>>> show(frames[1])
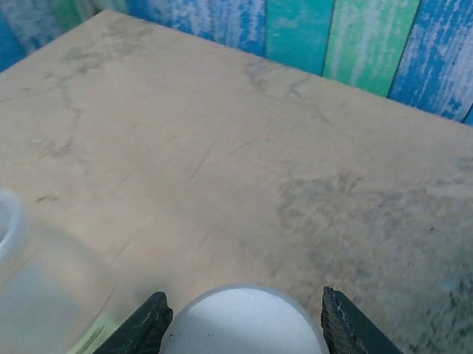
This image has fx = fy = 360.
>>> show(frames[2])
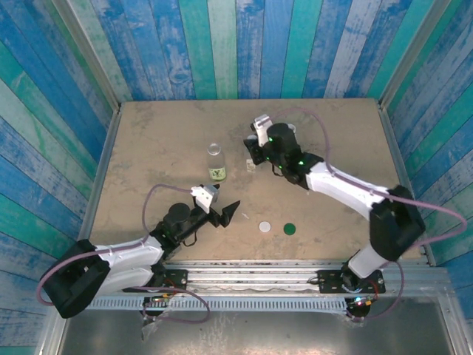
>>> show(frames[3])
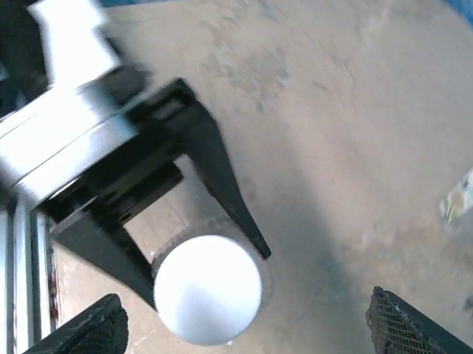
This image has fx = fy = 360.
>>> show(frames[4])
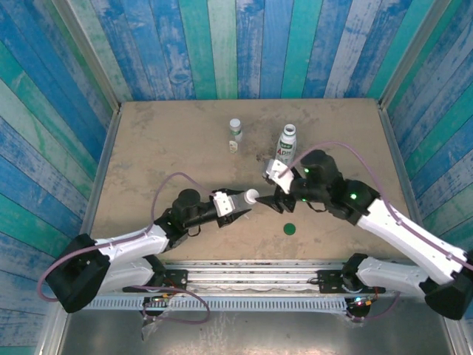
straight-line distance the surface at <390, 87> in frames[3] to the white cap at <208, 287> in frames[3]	0.49 meters.
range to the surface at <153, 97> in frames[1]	0.48 meters.
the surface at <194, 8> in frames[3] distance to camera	0.61 meters.
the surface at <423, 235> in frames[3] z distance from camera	0.39 meters.
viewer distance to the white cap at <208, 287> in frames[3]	0.13 meters.
